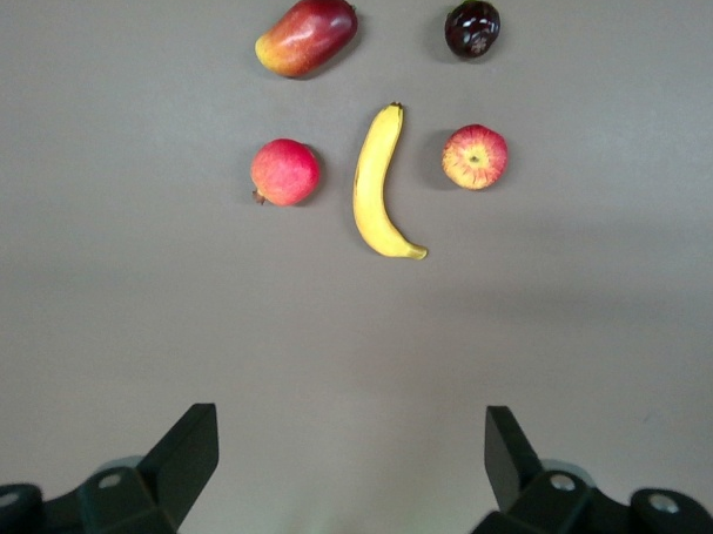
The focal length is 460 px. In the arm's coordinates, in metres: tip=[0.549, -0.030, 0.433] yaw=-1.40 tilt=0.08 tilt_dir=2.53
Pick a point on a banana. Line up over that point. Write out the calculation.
Banana: pixel (374, 223)
Where the gripper would land: (391, 256)
Error right in the image ≈ -0.019 m
Error up in the image ≈ 0.045 m
Image right, in the arm's axes = (cos(yaw), sin(yaw)) = (cos(-1.40), sin(-1.40)) = (0.170, -0.985)
Image up, in the arm's axes = (-sin(yaw), cos(yaw)) = (0.985, 0.170)
Move = error right * image right + error up * image up = -0.019 * (0.170, -0.985) + 0.045 * (0.985, 0.170) = (0.041, 0.026) m
New position = tip + move = (0.549, -0.030) + (0.041, 0.026) = (0.590, -0.004) m
Distance to move = sqrt(0.041^2 + 0.026^2) = 0.049 m
Lined up to begin with (within 0.02 m)? 0.049 >= 0.02, so no
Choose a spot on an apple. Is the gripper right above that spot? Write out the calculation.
Apple: pixel (473, 155)
Where the gripper would land: (391, 256)
Error right in the image ≈ 0.095 m
Error up in the image ≈ 0.122 m
Image right, in the arm's axes = (cos(yaw), sin(yaw)) = (cos(-1.40), sin(-1.40)) = (0.170, -0.985)
Image up, in the arm's axes = (-sin(yaw), cos(yaw)) = (0.985, 0.170)
Move = error right * image right + error up * image up = 0.095 * (0.170, -0.985) + 0.122 * (0.985, 0.170) = (0.136, -0.073) m
New position = tip + move = (0.549, -0.030) + (0.136, -0.073) = (0.685, -0.103) m
Distance to move = sqrt(0.136^2 + (-0.073)^2) = 0.154 m
Lined up (within 0.02 m)? 0.154 >= 0.02, so no
